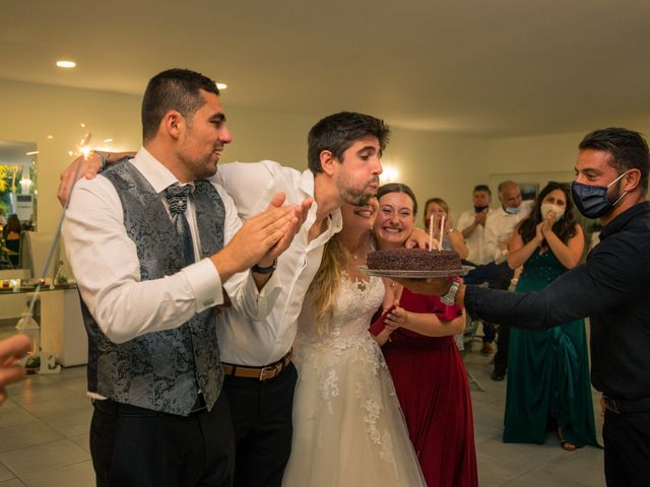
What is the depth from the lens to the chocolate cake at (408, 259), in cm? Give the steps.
Edge pixels: (366, 259), (461, 259)
Actual size across the line of sight: about 33.0 cm
Size in pixels = 461 - 366 = 95 px
Focal length: about 600 px
Distance = focal length * actual size / size in pixels = 600 * 33.0 / 95 = 208.4 cm
